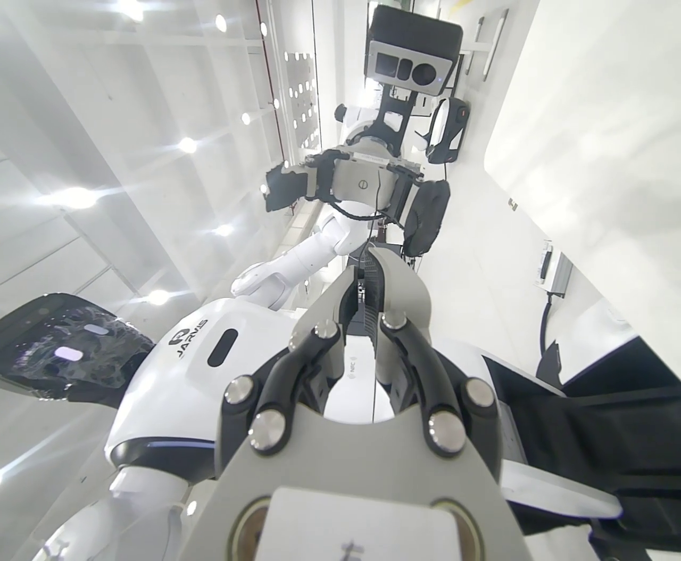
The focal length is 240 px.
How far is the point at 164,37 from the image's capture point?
378.6cm

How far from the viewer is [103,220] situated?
3472mm

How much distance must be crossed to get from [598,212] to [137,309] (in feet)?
18.556

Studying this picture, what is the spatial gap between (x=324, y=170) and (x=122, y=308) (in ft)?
17.853

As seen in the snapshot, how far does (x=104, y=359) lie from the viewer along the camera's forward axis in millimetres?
435

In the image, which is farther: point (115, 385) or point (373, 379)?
point (115, 385)

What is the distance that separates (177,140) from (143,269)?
2.327 meters

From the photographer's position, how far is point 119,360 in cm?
45.0

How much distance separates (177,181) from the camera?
168.27 inches

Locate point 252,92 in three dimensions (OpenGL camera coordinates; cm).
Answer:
(-254.5, 401.7, -559.4)

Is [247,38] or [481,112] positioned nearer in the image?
[481,112]

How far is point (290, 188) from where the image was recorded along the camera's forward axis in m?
0.189

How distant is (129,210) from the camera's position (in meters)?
3.734

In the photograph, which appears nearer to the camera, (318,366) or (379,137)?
(318,366)

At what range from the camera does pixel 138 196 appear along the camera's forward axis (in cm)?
376.5

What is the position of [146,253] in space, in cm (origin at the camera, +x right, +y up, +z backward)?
(-366.7, 15.5, -405.1)

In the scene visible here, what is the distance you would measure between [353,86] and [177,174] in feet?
14.141
